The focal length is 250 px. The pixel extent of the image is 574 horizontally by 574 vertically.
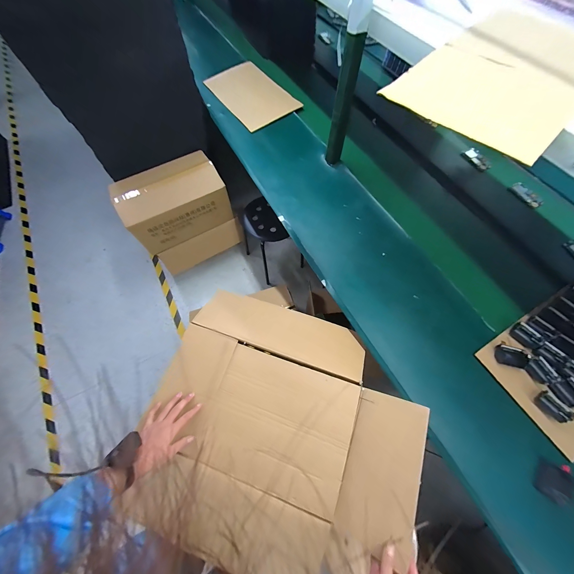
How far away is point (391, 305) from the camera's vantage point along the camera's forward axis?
78.7 cm

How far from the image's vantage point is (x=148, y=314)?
5.750 feet

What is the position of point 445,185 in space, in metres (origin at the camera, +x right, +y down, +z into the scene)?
(0.716, -0.459, 1.126)

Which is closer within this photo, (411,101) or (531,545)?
(411,101)

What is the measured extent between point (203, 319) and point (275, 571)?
0.60 metres

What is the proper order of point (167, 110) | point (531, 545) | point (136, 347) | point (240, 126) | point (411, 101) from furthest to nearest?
point (136, 347) → point (167, 110) → point (240, 126) → point (531, 545) → point (411, 101)

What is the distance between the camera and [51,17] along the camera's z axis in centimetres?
77.2

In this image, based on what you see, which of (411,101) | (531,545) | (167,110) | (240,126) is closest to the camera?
(411,101)

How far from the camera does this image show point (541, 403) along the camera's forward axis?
65.2cm

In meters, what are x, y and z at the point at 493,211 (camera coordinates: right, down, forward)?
(0.873, -0.319, 1.050)

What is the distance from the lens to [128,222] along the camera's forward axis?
120.8 centimetres

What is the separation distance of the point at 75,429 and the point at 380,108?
2510 mm

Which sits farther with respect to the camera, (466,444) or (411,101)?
(466,444)

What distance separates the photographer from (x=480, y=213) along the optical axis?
107.8 centimetres

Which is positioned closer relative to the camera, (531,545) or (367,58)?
(531,545)

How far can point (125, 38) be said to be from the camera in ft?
3.17

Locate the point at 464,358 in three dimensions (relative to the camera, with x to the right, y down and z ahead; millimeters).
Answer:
(508, 203, 711)

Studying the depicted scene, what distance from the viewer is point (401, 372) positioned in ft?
2.34

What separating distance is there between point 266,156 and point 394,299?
796 mm

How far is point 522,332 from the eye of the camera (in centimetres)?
73.4

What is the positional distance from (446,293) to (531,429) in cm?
38.8

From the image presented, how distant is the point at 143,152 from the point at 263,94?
2.262ft

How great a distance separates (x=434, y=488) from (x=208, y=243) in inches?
66.83
